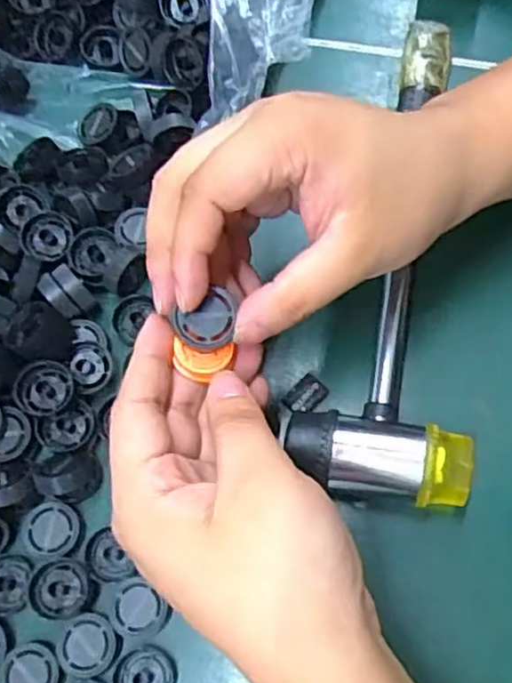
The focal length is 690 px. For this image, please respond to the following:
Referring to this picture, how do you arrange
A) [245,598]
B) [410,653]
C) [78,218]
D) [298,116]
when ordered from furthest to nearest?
[78,218], [410,653], [298,116], [245,598]

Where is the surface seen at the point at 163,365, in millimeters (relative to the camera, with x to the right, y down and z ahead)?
(-35, 9, 265)

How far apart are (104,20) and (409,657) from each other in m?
0.369

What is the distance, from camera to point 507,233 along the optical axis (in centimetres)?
33.3

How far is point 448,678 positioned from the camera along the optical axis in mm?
276

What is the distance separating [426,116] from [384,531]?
177 millimetres

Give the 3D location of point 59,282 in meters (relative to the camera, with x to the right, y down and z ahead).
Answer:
(-0.093, -0.028, 0.336)

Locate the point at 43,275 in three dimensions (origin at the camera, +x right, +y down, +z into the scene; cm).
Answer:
(-10.2, -3.2, 33.9)

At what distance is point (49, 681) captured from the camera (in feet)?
0.955

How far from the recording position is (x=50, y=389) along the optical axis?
323mm

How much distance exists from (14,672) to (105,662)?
0.125 feet

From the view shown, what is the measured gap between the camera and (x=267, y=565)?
20.9 cm

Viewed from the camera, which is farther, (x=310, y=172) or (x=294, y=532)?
(x=310, y=172)

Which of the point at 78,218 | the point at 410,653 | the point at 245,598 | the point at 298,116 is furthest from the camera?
the point at 78,218

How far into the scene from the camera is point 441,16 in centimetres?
40.6

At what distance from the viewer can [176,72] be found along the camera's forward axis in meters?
0.379

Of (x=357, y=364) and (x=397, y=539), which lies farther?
(x=357, y=364)

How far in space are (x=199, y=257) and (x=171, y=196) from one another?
0.030m

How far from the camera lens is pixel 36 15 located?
0.404 meters

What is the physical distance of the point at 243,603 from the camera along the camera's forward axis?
21.1 cm

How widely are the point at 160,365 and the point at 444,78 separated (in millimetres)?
223

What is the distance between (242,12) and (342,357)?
180 millimetres

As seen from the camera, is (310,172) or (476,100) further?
(476,100)
